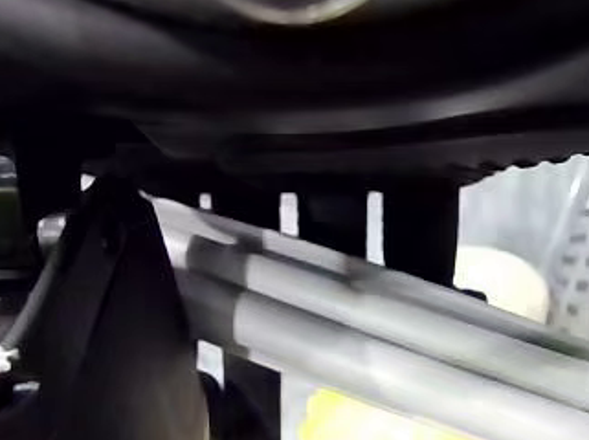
### Point (x=300, y=138) is how far from point (x=33, y=437)?
A: 1.9 cm
B: 0.4 cm
C: 0.9 cm
D: 4.1 cm
D

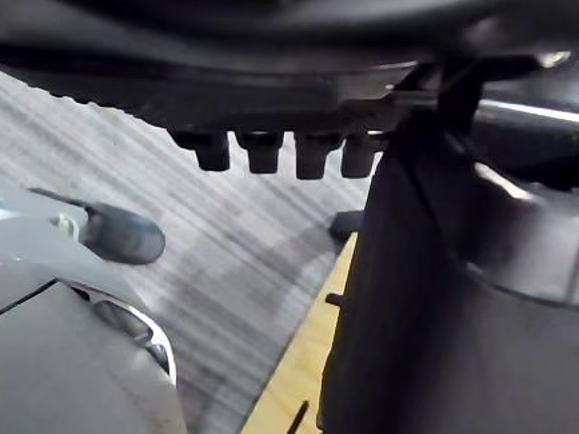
### Point (x=346, y=203) is how far from the grey floor at (x=6, y=99)?
A: 13.7 cm
B: 33.4 cm
C: 52.2 cm
D: 21.4 cm
C

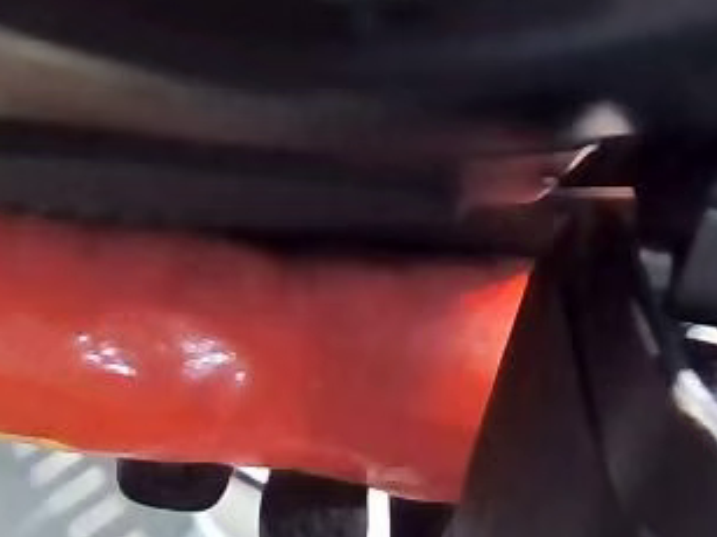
### Point (x=701, y=206) is how far from point (x=412, y=253)?
A: 4.5 cm
B: 3.1 cm
A

